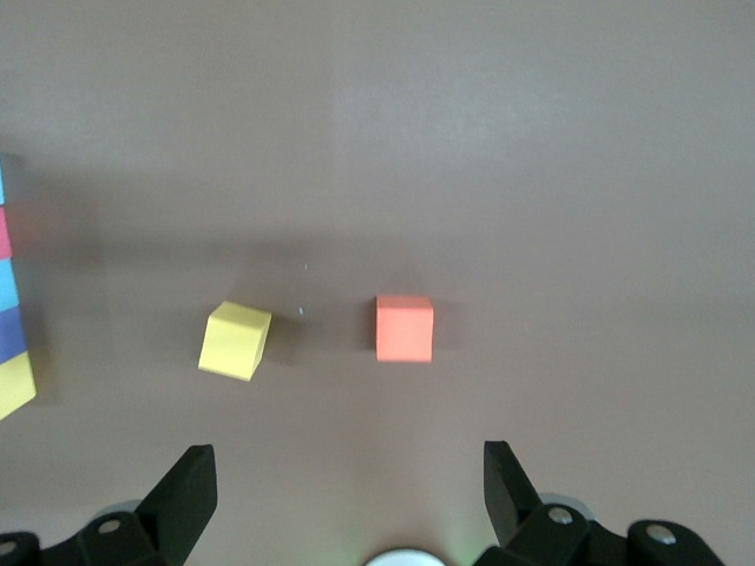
Using pixel coordinates with the origin at the top-left corner, does the orange cube seen at (405, 315) have a smaller x value than the yellow cube seen at (237, 327)?
Options: yes | no
=> no
A crop window is centered on the yellow cube seen at (237, 327). To re-center it on the light blue block seen at (8, 294), which way should it slide, right or left?
Options: right | left
=> left
From the camera's viewpoint, should the orange cube seen at (405, 315) be moved left or right to close the sideways gap to the light blue block seen at (8, 294)?
Options: left | right
=> left
